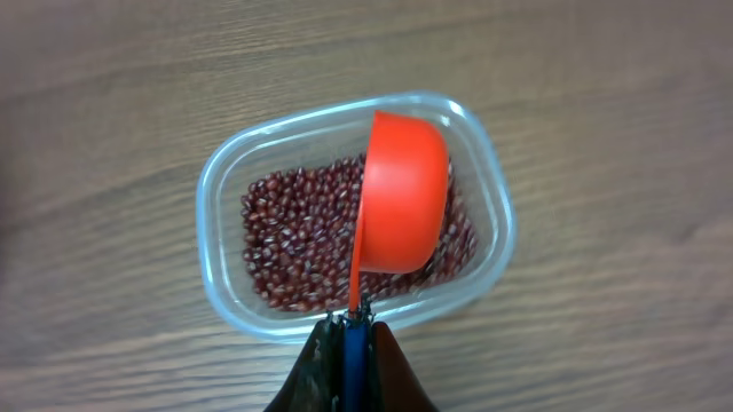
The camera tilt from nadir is 17 deg.
